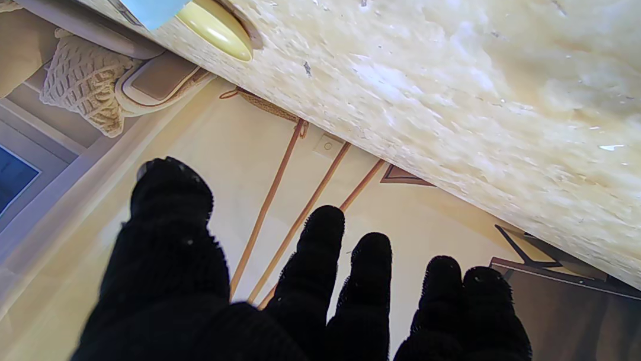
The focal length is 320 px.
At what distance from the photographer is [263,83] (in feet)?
1.664

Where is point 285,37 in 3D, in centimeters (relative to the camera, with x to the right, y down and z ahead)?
(-3.1, -13.2, 30.5)

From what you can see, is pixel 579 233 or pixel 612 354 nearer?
pixel 579 233

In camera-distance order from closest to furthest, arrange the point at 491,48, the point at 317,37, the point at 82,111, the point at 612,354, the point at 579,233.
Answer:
the point at 491,48, the point at 317,37, the point at 579,233, the point at 612,354, the point at 82,111

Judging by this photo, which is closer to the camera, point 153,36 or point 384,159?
point 384,159

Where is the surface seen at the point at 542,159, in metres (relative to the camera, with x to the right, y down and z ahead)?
(0.174, -0.017, 0.242)

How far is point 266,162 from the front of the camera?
624mm

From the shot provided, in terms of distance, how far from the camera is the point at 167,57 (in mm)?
705

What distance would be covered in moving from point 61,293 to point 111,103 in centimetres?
35.5

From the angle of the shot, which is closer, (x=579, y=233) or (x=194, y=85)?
(x=579, y=233)

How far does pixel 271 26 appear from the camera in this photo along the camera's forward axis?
0.989ft

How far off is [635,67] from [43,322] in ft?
2.495

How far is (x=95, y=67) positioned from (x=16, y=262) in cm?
39.0

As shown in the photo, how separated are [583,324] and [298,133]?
0.564 m

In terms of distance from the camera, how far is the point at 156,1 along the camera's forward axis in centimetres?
18.7

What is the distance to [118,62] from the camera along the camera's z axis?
70.3 cm

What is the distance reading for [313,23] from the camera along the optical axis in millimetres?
251

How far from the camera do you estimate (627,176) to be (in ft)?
0.659

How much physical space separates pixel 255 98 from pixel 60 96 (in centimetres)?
38.1

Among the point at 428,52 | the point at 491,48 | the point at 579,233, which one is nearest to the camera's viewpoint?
the point at 491,48

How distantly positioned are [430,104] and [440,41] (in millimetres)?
84

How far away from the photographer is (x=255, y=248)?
22.55 inches

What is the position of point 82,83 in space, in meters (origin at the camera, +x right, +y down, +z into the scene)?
(-0.470, -0.190, 0.670)
